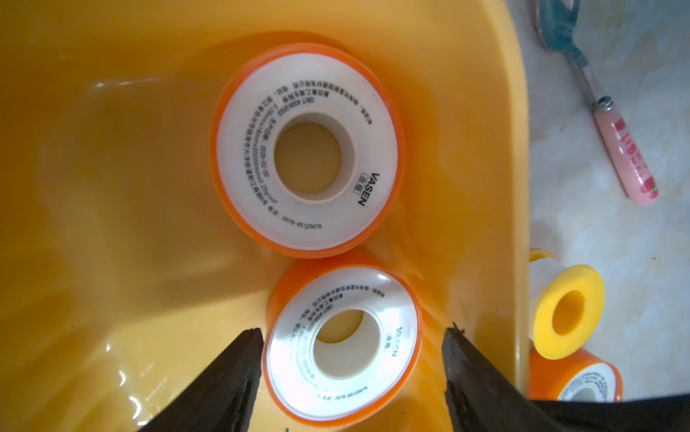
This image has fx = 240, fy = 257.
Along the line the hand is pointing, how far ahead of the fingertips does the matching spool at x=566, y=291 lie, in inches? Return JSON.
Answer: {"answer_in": 1.8}
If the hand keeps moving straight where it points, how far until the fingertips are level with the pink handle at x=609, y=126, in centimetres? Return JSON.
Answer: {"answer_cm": 9.4}
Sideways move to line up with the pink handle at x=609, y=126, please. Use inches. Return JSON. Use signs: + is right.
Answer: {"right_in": 6.5}
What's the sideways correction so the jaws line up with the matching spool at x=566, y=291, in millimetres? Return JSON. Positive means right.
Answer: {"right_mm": 131}
